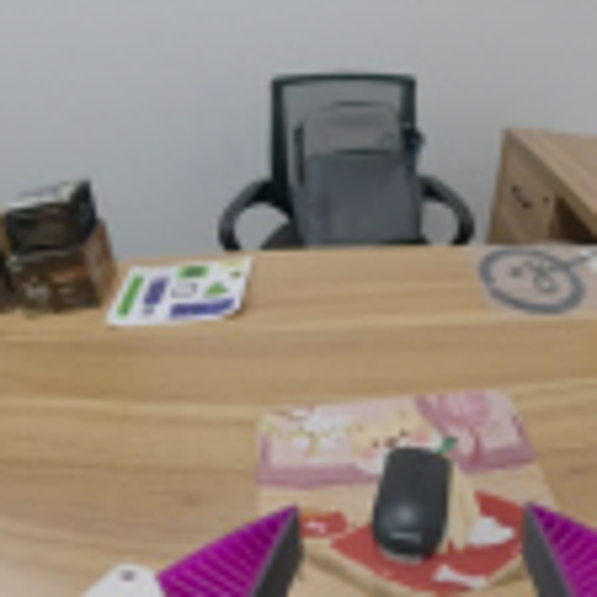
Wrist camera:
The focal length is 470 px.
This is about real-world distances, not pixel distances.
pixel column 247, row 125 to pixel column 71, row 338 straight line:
129.6 centimetres
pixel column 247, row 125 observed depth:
167.5 centimetres
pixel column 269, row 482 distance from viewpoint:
39.0 centimetres
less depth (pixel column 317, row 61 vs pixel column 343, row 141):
pixel column 343, row 141
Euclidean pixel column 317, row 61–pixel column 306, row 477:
151.2 centimetres
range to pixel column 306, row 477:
39.2 centimetres
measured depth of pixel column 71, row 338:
58.5 centimetres
